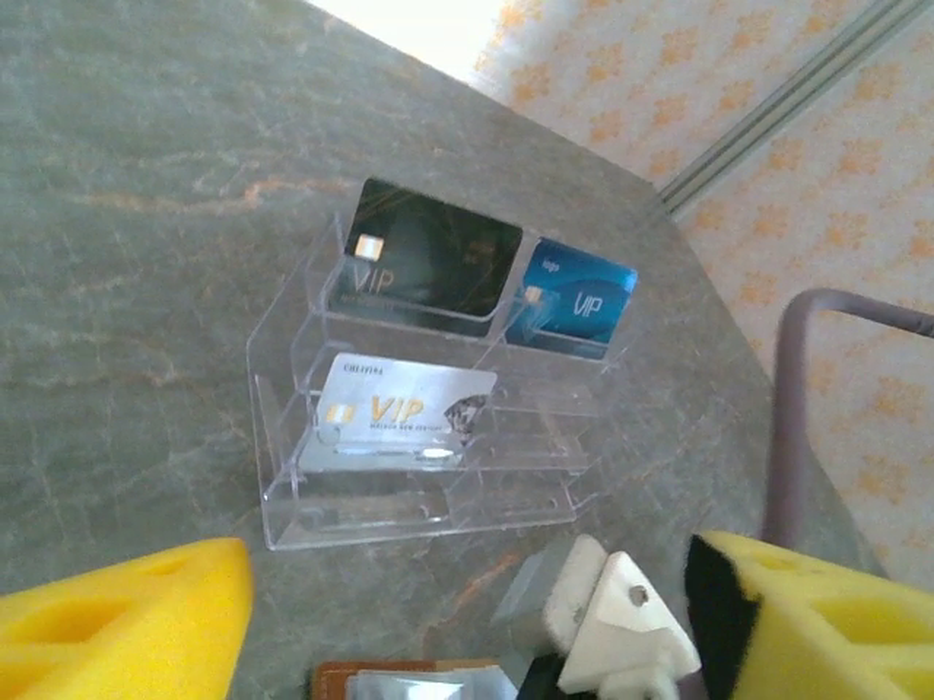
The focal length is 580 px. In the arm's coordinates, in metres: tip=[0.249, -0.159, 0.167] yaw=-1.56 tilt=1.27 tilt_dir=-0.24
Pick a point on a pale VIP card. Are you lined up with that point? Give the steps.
Pale VIP card: at (394, 416)
Where the gripper would land if lowered vertically: below the picture
Gap right in the picture ≈ 0.044 m
Gap up in the picture ≈ 0.111 m
Picture right, in the arm's axes = (cos(yaw), sin(yaw)) = (cos(-1.56), sin(-1.56)) = (0.011, -1.000)
Picture up, in the arm's axes = (-sin(yaw), cos(yaw)) = (1.000, 0.011)
Move = gap right × picture right + gap up × picture up = 0.044 × (0.011, -1.000) + 0.111 × (1.000, 0.011) = (0.111, -0.043) m
New position = tip + move = (0.249, -0.159) + (0.111, -0.043) = (0.360, -0.202) m
Length of the move = √(0.111² + (-0.043)²) = 0.119 m
Lined up (within 0.02 m)? 0.119 ≥ 0.02, so no
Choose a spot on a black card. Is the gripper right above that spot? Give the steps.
Black card: at (431, 264)
Where the gripper would land if lowered vertically: below the picture
Gap right in the picture ≈ 0.030 m
Gap up in the picture ≈ 0.158 m
Picture right, in the arm's axes = (cos(yaw), sin(yaw)) = (cos(-1.56), sin(-1.56)) = (0.011, -1.000)
Picture up, in the arm's axes = (-sin(yaw), cos(yaw)) = (1.000, 0.011)
Move = gap right × picture right + gap up × picture up = 0.030 × (0.011, -1.000) + 0.158 × (1.000, 0.011) = (0.158, -0.028) m
New position = tip + move = (0.249, -0.159) + (0.158, -0.028) = (0.407, -0.187) m
Length of the move = √(0.158² + (-0.028)²) = 0.160 m
Lined up (within 0.02 m)? 0.160 ≥ 0.02, so no
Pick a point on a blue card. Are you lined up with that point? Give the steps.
Blue card: at (577, 299)
Where the gripper would land if lowered vertically: below the picture
Gap right in the picture ≈ 0.122 m
Gap up in the picture ≈ 0.194 m
Picture right, in the arm's axes = (cos(yaw), sin(yaw)) = (cos(-1.56), sin(-1.56)) = (0.011, -1.000)
Picture up, in the arm's axes = (-sin(yaw), cos(yaw)) = (1.000, 0.011)
Move = gap right × picture right + gap up × picture up = 0.122 × (0.011, -1.000) + 0.194 × (1.000, 0.011) = (0.195, -0.120) m
New position = tip + move = (0.249, -0.159) + (0.195, -0.120) = (0.444, -0.279) m
Length of the move = √(0.195² + (-0.120)²) = 0.229 m
Lined up (within 0.02 m)? 0.229 ≥ 0.02, so no
